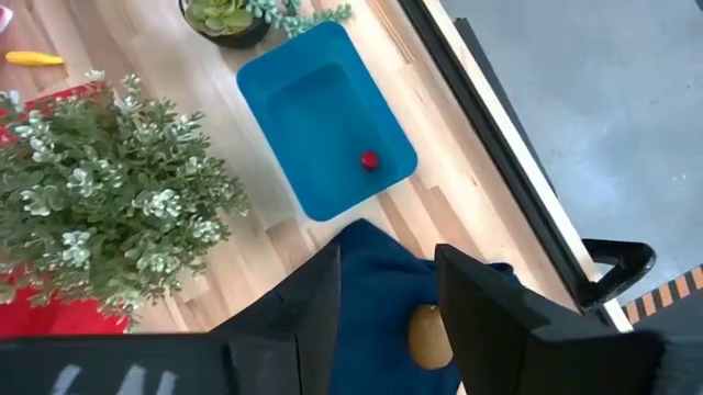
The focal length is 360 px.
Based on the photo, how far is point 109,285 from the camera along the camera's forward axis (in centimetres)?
25.1

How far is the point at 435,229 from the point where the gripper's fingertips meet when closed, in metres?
0.315

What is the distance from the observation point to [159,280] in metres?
0.285

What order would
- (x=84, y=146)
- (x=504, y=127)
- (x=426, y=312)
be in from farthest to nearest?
(x=504, y=127) → (x=426, y=312) → (x=84, y=146)

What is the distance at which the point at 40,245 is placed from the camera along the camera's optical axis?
22.8cm

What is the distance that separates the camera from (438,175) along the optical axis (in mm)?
419

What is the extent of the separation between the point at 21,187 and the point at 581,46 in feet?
5.234

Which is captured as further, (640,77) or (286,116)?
(640,77)

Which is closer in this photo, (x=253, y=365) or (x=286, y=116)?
(x=253, y=365)

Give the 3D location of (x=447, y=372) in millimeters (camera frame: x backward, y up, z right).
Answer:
(-396, -194, 99)

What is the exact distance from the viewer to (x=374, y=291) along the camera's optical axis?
0.380 m

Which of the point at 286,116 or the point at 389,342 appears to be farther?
the point at 286,116

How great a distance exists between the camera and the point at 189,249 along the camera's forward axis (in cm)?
28.8

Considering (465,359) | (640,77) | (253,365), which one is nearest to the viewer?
(253,365)

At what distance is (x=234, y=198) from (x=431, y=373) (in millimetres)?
286

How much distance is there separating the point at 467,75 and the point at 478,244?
19.7cm

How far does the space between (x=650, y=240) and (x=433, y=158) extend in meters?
1.265

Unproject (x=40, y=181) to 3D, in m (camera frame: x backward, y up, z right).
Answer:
(-0.211, 0.010, -0.190)

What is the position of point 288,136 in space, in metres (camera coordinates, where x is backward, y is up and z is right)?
(-0.428, 0.075, -0.084)

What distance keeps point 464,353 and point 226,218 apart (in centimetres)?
38.3

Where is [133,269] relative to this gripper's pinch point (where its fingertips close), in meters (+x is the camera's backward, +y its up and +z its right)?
(-0.155, -0.034, -0.178)

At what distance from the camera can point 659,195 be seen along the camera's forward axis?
1.257 metres

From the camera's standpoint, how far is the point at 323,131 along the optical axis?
0.426 m

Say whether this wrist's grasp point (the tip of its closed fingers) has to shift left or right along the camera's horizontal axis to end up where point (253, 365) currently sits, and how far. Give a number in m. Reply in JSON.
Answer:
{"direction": "left", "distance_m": 0.023}

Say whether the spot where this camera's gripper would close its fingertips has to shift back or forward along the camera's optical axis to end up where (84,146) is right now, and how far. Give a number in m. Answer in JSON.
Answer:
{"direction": "forward", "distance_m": 0.110}

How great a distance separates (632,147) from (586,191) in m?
0.239

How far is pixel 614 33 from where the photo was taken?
1.304m
